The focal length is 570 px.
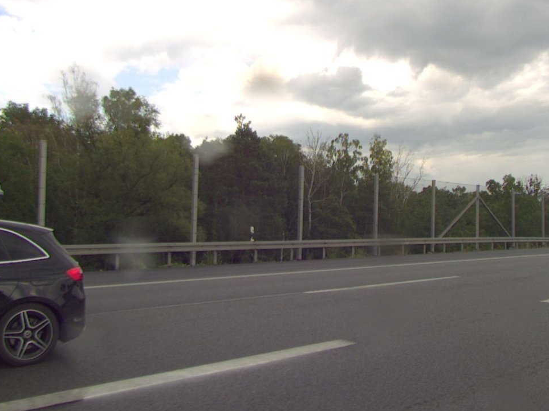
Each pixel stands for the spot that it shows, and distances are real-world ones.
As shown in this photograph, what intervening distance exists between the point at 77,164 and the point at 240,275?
105 feet

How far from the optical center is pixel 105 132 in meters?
40.3

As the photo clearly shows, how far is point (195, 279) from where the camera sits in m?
13.9

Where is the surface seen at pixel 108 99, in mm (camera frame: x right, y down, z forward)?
(-12905, -7890, 43930)

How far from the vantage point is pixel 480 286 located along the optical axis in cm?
1276

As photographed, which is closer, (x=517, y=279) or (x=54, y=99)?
(x=517, y=279)

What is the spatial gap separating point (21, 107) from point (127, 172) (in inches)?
1533

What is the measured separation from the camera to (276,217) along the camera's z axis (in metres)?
65.8

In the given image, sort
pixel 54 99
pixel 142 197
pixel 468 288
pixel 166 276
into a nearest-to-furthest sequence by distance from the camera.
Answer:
pixel 468 288
pixel 166 276
pixel 142 197
pixel 54 99

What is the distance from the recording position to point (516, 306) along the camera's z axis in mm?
9770

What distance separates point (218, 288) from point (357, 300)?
340 centimetres

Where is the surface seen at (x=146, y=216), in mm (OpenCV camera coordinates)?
(-10022, 819, 44321)

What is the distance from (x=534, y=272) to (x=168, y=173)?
33359 millimetres

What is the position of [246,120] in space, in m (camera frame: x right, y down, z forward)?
(-3.20, -9.32, 65.19)

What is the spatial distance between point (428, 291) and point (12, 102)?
72969 mm

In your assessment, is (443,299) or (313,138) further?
(313,138)

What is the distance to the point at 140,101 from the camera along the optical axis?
147 ft

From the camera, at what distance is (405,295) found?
11135 mm

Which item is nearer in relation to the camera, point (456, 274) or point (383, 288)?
point (383, 288)

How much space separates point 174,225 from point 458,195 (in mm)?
21080

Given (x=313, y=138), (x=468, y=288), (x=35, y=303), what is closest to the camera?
(x=35, y=303)

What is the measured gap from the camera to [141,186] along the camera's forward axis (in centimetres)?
4168

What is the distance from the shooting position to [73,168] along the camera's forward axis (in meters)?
42.8
